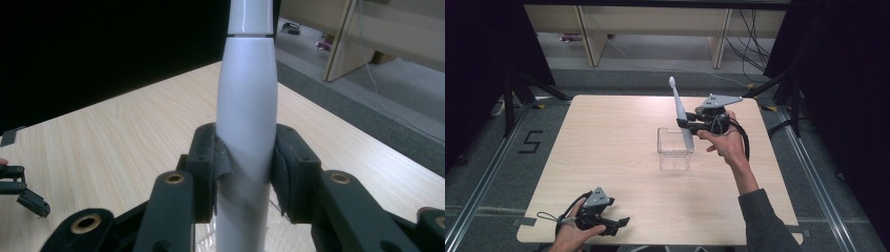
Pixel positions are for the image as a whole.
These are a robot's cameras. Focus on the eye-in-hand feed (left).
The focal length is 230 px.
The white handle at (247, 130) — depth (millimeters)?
86 mm

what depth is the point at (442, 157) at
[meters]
1.270 m

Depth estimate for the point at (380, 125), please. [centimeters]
146.3 cm

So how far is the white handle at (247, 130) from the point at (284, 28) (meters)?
2.858 m

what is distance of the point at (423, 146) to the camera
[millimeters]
1332 mm

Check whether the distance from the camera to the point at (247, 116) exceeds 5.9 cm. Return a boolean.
True

